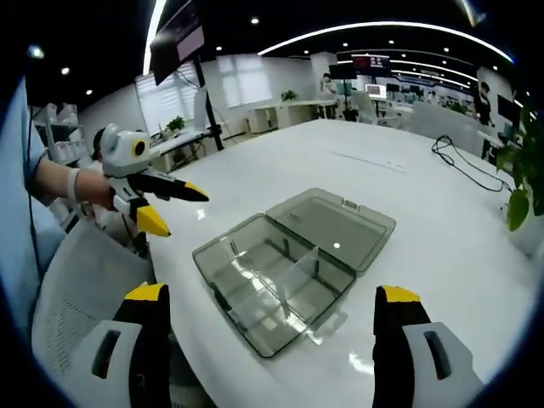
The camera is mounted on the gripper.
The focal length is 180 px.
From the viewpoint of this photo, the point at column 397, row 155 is 47 centimetres away.
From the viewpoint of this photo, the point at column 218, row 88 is 394 centimetres away.
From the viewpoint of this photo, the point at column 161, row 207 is 44 centimetres away.
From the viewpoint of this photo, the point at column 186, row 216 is 38 centimetres away.
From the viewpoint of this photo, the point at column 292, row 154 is 58 centimetres away.
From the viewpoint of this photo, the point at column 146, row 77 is 281 centimetres away.
